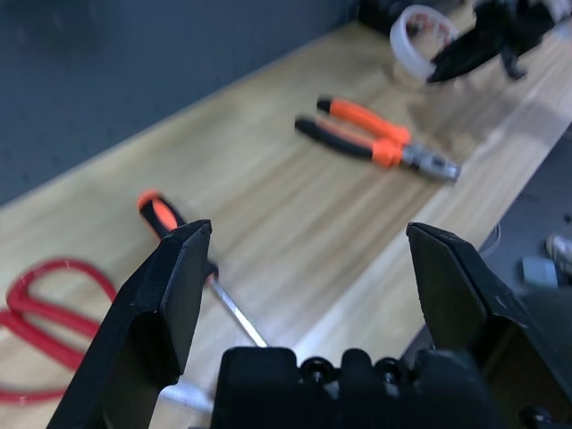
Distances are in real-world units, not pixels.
> Based on this photo, what's the distance between the point at (492,308) and the point at (224,380)?
5.9 cm
> camera to the point at (24,162) distance pls
26.7 cm
> Compute the depth of the point at (137,358) in camera coordinates.
7.6 cm
